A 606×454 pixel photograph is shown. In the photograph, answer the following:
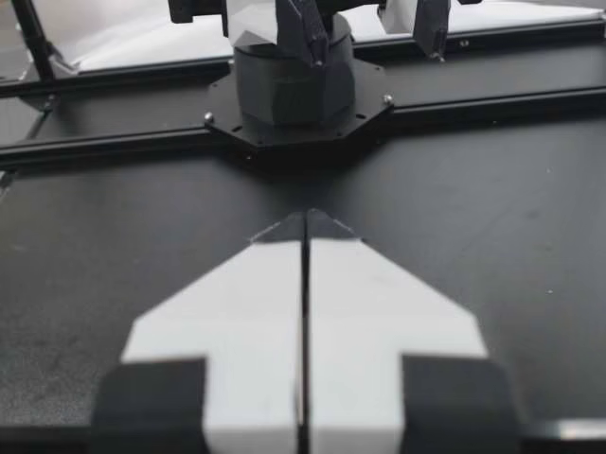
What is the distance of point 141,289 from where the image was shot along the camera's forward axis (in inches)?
19.40

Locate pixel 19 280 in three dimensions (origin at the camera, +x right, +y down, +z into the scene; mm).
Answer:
(-240, 38, 516)

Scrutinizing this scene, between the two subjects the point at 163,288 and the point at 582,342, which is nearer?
the point at 582,342

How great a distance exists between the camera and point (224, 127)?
0.635 meters

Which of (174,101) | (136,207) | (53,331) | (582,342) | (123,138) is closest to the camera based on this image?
(582,342)

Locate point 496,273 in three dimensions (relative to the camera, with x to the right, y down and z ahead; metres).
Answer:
(0.154, 0.030, 0.472)

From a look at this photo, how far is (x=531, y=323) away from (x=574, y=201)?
157 mm

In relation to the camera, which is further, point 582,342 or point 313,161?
point 313,161

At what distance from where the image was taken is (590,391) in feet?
1.266

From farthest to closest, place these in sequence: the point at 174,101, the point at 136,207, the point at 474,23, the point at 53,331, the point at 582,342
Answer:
the point at 474,23 → the point at 174,101 → the point at 136,207 → the point at 53,331 → the point at 582,342

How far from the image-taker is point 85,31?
904 mm

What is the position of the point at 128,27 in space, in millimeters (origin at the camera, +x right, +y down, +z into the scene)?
(-264, -321, 926)

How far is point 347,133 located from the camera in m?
0.603

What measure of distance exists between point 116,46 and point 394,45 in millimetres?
399

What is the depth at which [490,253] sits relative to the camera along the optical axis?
49.0cm

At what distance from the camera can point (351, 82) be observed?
64.2 centimetres

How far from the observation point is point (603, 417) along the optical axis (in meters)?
0.371

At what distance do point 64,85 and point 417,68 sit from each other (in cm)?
45.6

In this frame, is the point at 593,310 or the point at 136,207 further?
the point at 136,207

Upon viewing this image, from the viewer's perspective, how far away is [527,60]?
753 millimetres

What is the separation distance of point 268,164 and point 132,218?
147 mm

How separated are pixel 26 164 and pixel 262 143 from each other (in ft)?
0.878

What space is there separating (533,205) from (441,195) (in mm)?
80
